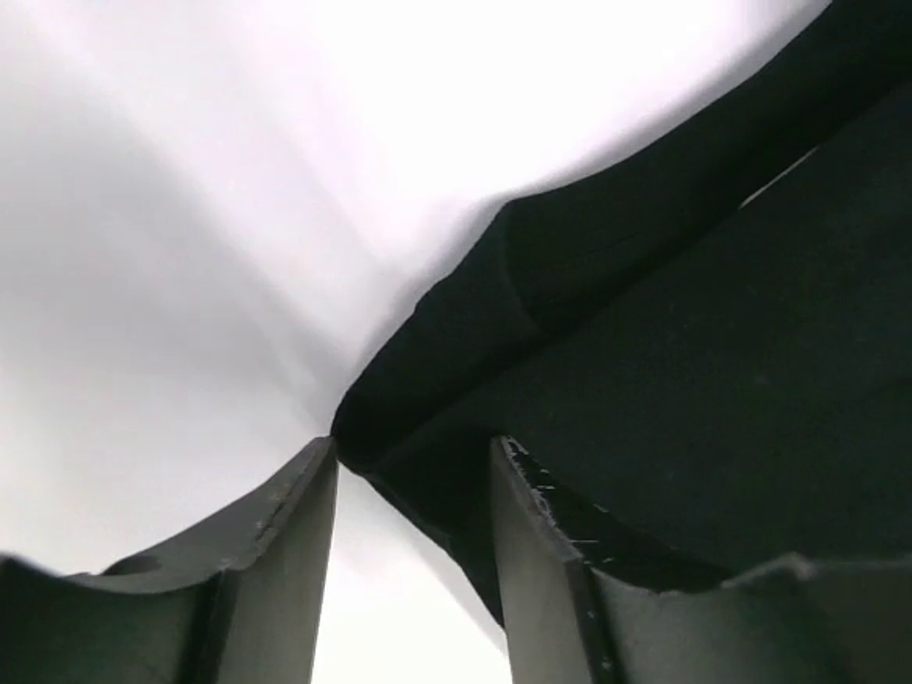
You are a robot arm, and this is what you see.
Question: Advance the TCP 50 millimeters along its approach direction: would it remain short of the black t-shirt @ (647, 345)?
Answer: no

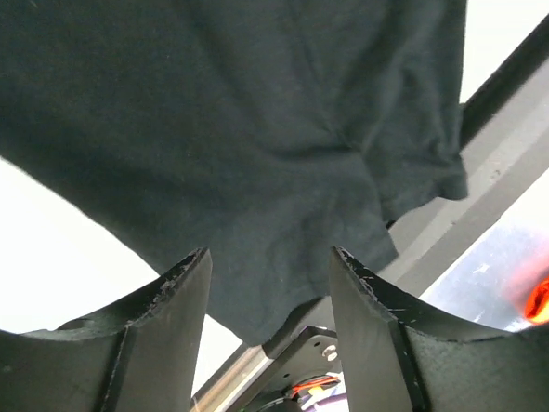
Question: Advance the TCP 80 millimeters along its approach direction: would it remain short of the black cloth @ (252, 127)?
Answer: no

